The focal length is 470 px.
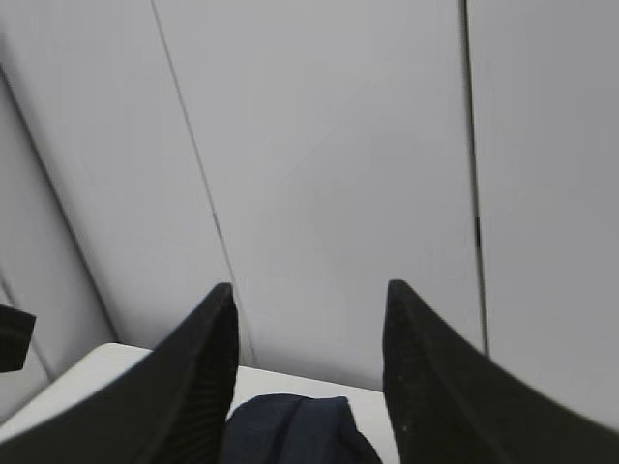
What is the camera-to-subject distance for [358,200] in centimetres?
48.4

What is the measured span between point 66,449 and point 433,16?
1.293ft

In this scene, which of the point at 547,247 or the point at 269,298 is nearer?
the point at 547,247

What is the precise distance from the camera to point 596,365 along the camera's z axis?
45.8 centimetres

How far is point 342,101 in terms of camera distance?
1.452ft

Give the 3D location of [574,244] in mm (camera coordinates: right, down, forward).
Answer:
(226, 25, 410)

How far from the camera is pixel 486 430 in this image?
2.43 inches

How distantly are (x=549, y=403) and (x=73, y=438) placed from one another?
64mm

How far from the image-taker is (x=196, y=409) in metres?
0.081

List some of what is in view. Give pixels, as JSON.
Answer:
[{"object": "lunch bag", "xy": [290, 430]}]

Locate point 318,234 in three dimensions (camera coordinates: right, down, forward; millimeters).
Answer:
(8, 22, 527)

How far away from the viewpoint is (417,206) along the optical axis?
45.9cm

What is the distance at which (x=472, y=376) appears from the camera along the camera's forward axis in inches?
3.04

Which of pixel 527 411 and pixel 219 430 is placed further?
pixel 219 430

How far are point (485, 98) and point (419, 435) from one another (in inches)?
13.63

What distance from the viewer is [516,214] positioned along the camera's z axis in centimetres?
41.9

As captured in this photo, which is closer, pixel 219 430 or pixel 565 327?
pixel 219 430

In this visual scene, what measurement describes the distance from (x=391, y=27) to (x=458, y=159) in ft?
0.415
